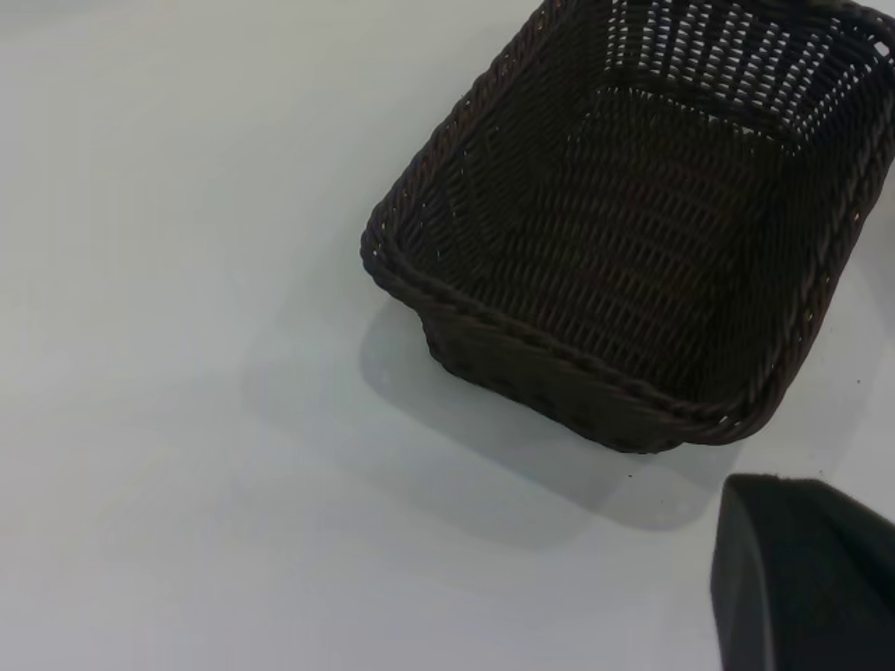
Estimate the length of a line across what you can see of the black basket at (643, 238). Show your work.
Physical span ≈ 20.8 cm
Edges: (457, 102), (840, 273)
Span in pixels = √((840 − 457)² + (273 − 102)²) = 419 px
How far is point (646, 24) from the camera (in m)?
0.56
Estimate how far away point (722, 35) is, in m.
0.54
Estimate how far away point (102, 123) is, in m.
0.59
